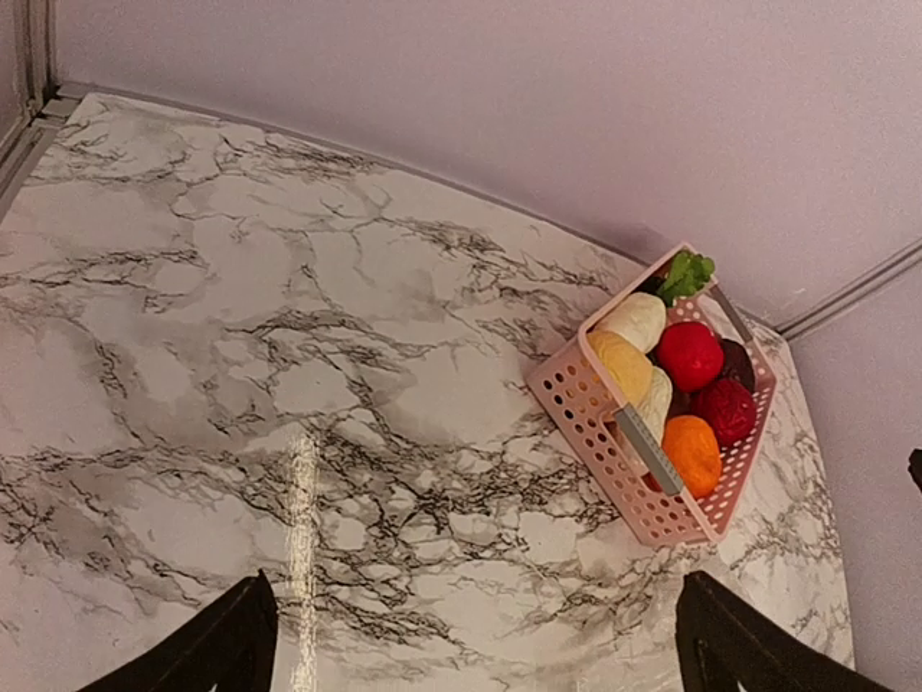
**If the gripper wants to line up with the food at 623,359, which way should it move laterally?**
right

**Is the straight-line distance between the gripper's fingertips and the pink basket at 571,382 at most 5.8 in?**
no

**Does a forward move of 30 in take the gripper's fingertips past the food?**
yes

